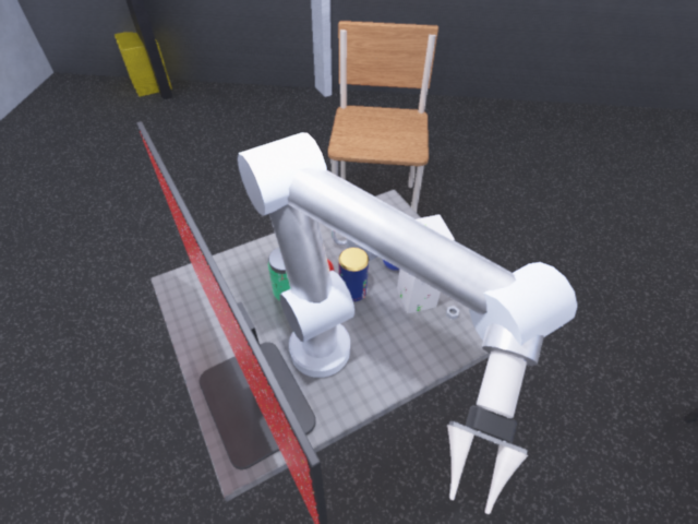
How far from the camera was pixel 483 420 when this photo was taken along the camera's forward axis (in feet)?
1.882

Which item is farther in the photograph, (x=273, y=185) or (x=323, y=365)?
(x=323, y=365)

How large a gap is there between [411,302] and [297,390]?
30.9 centimetres

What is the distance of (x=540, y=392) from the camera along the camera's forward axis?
1.718 m

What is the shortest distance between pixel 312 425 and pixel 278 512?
797mm

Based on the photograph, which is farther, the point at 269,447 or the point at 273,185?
the point at 269,447

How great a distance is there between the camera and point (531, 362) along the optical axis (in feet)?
1.987

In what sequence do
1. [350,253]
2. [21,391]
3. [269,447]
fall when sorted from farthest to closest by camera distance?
[21,391]
[350,253]
[269,447]

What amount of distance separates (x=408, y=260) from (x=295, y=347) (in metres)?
0.393

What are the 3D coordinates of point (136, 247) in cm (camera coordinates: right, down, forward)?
(-104.1, -7.2, 219.1)

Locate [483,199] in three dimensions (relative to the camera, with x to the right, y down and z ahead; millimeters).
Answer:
(739, -344, 2449)

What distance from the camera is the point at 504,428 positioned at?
1.879 ft

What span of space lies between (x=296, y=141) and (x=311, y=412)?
50.5 cm

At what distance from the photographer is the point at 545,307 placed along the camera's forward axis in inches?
23.16

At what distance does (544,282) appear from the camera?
605mm

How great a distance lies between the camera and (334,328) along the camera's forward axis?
0.853 meters

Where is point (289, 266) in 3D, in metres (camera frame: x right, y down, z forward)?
(-0.100, 0.008, 0.749)

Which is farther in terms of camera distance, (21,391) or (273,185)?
(21,391)

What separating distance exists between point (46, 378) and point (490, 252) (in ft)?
6.520

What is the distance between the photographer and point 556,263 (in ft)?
7.048

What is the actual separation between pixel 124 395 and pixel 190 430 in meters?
0.307

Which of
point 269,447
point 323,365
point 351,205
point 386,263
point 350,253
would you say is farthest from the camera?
point 386,263

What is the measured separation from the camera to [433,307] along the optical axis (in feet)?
3.375
